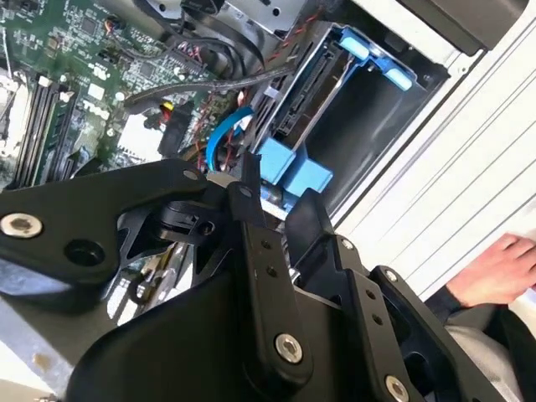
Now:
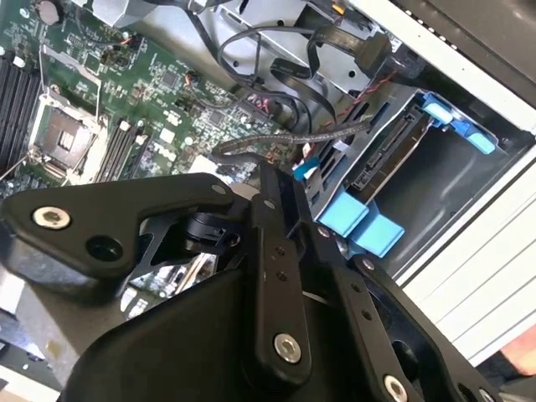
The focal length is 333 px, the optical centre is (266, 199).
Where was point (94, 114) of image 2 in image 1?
[6, 68]
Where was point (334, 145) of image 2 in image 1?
[265, 91]
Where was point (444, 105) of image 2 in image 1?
[361, 39]
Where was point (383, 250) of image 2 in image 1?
hidden
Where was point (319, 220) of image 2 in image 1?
hidden
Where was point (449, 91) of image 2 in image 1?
[366, 25]
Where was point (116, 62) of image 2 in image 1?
[23, 6]
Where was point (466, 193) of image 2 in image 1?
[390, 133]
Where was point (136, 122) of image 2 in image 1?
[58, 78]
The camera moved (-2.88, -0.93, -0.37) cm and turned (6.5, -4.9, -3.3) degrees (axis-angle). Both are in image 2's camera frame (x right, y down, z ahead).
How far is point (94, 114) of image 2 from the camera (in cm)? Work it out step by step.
Same point in image 1: (6, 68)
Lens distortion: small
Corrected for the turn = (6, 68) rotated by (-6.5, 4.9, 3.3) degrees = (64, 104)
Parallax in x = 64 − 94 = -30 px
Pixels from centre = 64 − 266 = -202 px
Depth = (focal length × move right − pixels from centre × move ahead) / parallax = (333 × (-2.88) − (-202) × (-0.37)) / (-30) = (-959.04 − 74.74) / (-30) = -1033.78 / (-30) = 34.5 cm
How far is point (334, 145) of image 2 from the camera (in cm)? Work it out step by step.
Same point in image 1: (265, 91)
Lens distortion: small
Corrected for the turn = (265, 91) rotated by (-6.5, 4.9, 3.3) degrees = (298, 132)
Parallax in x = 298 − 334 = -36 px
Pixels from centre = 298 − 266 = 32 px
Depth = (focal length × move right − pixels from centre × move ahead) / parallax = (333 × (-2.88) − 32 × (-0.37)) / (-36) = (-959.04 − (-11.84)) / (-36) = -947.2 / (-36) = 26.3 cm
